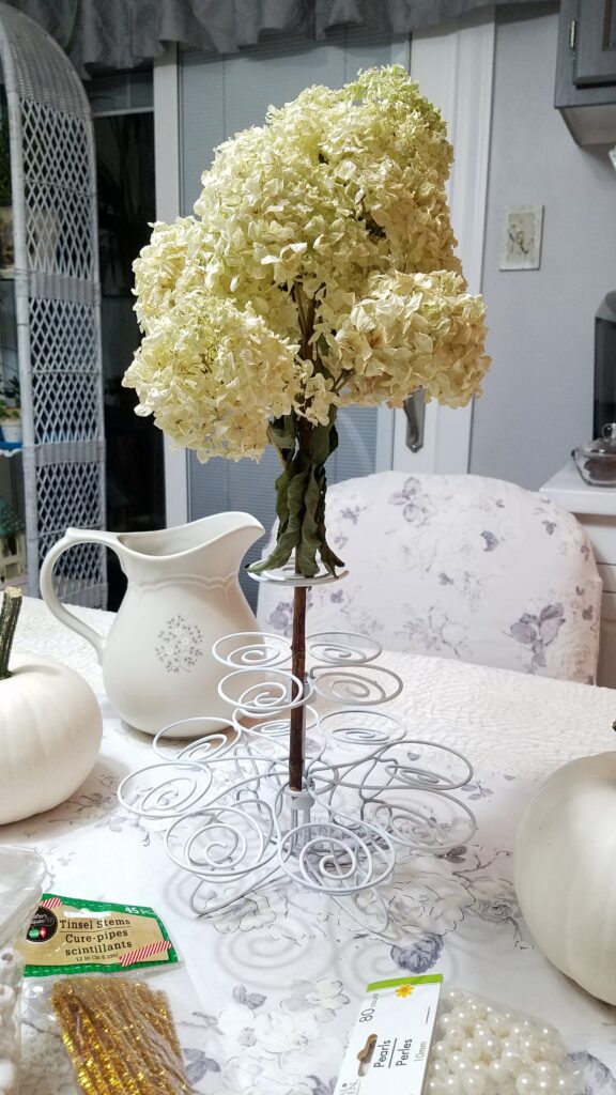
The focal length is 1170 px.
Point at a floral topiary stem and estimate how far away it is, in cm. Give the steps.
Pixel: (299, 674)
Endpoints: (295, 789), (299, 586)
Size in pixels = √((299 − 295)² + (789 − 586)²) = 203 px
True size ≈ 15.0 cm
Distance = focal length × true size ÷ size in pixels = 1170 × 15.0 ÷ 203 = 86.5 cm
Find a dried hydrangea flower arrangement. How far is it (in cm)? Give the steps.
Pixel: (310, 295)
Endpoints: (294, 777), (382, 72)
Size in pixels = √((382 − 294)² + (777 − 72)²) = 710 px
True size ≈ 45.4 cm
Distance = focal length × true size ÷ size in pixels = 1170 × 45.4 ÷ 710 = 74.8 cm
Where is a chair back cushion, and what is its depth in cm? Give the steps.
Pixel: (455, 574)
Endpoints: (271, 541), (600, 600)
Size in pixels = √((600 − 271)² + (600 − 541)²) = 334 px
True size ≈ 43.5 cm
Distance = focal length × true size ÷ size in pixels = 1170 × 43.5 ÷ 334 = 152.4 cm
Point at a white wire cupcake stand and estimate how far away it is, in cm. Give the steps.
Pixel: (339, 779)
Endpoints: (119, 791), (471, 766)
Size in pixels = √((471 − 119)² + (791 − 766)²) = 353 px
True size ≈ 27.9 cm
Distance = focal length × true size ÷ size in pixels = 1170 × 27.9 ÷ 353 = 92.5 cm
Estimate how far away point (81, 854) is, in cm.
86.2
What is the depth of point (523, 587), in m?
1.479
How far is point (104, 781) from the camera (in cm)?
97.1
